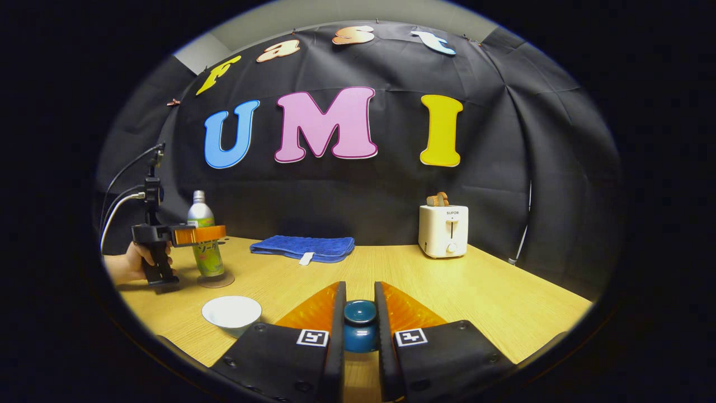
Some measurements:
[INFO] deeper of the folded blue towel at pixel (302,247) and the coaster at pixel (219,280): the folded blue towel
[INFO] nearest pick (the spot at pixel (410,120), the spot at pixel (317,300)): the spot at pixel (317,300)
[INFO] the wooden table at pixel (492,302) compared to the blue teacup lid at pixel (359,320), nearer: the blue teacup lid
[INFO] the folded blue towel at pixel (302,247) distance from the spot at pixel (472,308): 0.547m
[INFO] the cream toaster at pixel (444,230) distance to camera: 0.452m
[INFO] the blue teacup lid at pixel (359,320) distance from the wooden table at pixel (492,302): 0.280m
[INFO] distance camera to the spot at pixel (472,308): 0.203m
[INFO] the spot at pixel (230,167) camera range: 0.607m
